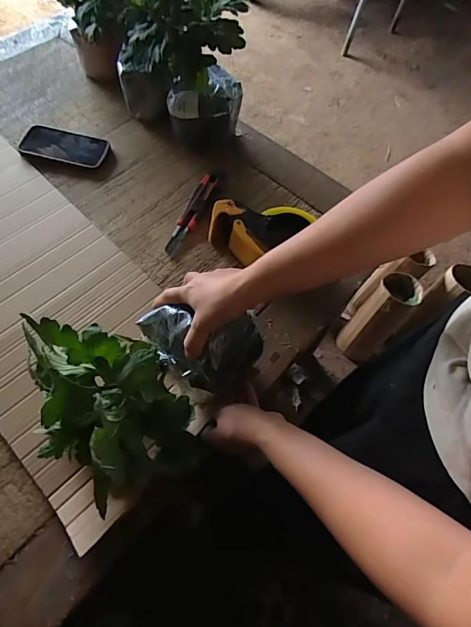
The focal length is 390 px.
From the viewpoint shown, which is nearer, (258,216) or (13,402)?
(13,402)

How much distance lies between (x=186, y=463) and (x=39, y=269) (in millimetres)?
383

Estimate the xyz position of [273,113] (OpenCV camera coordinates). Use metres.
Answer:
(0.173, -0.951, 1.848)

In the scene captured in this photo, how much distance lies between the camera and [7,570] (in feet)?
1.350

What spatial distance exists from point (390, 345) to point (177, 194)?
832 mm

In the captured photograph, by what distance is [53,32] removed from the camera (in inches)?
34.38

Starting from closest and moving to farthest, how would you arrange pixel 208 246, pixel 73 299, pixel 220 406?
pixel 220 406
pixel 73 299
pixel 208 246

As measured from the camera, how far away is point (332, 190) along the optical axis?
71.4cm

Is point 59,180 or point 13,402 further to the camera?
point 59,180

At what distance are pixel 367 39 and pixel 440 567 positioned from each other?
2.615 metres

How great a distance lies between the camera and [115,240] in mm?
625

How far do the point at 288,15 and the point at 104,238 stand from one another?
91.21 inches

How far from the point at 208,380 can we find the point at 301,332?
20.8 centimetres

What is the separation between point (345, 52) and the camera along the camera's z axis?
207.3cm

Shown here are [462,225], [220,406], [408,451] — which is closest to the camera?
[462,225]

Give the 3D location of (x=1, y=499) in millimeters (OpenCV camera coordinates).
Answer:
(-278, 220, 442)

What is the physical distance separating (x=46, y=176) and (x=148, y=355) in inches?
18.63

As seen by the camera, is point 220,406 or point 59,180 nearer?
point 220,406

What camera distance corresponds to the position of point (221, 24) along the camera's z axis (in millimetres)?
561

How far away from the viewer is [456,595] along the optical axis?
0.225 m

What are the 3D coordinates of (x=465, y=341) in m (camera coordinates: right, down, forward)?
(0.183, 0.022, 0.325)

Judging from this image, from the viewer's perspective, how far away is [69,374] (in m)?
0.433

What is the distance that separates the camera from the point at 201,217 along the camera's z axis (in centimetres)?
65.2
